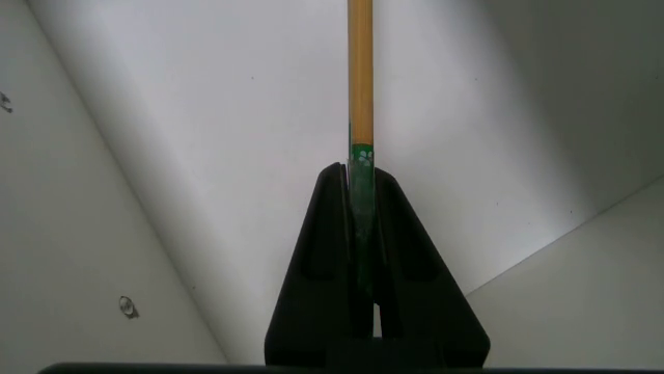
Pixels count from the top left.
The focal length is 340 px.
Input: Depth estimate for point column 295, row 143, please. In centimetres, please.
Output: approx. 21.2 cm
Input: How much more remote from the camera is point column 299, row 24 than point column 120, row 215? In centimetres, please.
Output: approx. 3.2 cm
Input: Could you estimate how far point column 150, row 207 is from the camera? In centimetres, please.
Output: approx. 21.1 cm
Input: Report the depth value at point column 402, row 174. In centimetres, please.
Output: approx. 21.2 cm
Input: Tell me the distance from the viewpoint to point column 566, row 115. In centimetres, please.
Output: approx. 22.1 cm
